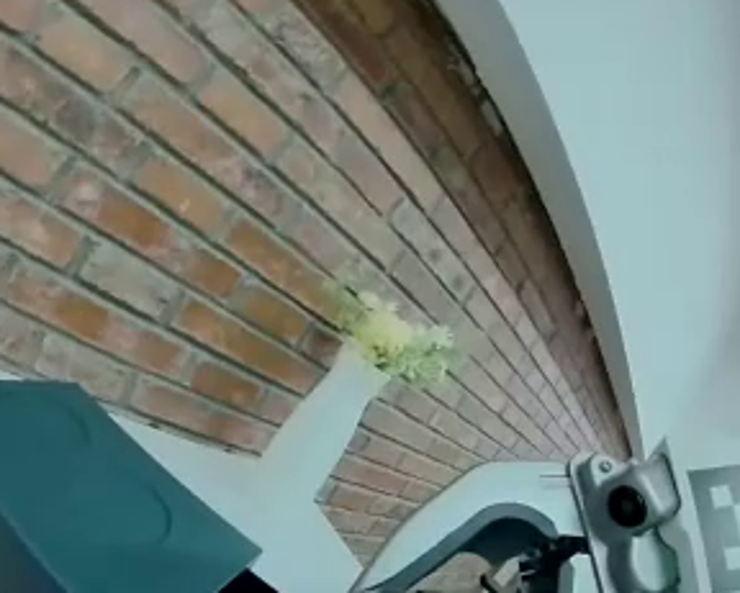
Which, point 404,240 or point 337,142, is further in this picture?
point 404,240

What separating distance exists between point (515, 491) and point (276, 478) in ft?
1.28

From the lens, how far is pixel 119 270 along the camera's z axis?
422 mm

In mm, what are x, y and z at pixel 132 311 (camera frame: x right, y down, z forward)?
(-284, 7, 438)

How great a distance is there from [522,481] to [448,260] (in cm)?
57.2

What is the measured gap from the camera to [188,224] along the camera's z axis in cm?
45.6

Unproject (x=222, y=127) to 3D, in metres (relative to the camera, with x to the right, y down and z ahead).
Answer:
(-0.171, -0.203, 0.450)

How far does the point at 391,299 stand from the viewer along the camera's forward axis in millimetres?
653

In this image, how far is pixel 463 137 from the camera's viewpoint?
64.4cm

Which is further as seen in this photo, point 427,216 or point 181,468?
point 427,216

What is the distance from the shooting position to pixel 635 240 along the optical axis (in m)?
0.78

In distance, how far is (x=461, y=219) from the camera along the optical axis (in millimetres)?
688

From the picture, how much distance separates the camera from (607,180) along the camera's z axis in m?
0.66

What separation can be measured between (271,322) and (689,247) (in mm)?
1199

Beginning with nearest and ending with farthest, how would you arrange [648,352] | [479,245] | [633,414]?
1. [479,245]
2. [648,352]
3. [633,414]

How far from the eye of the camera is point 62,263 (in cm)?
38.4

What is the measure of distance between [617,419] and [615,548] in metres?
1.88

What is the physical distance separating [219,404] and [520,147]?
63.5cm

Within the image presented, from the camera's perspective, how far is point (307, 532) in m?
0.45

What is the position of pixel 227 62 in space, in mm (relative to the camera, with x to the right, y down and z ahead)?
(-163, -276, 434)

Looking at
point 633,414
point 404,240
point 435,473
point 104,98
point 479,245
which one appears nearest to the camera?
point 104,98

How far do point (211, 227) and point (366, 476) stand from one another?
0.55m

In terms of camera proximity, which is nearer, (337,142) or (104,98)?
(104,98)
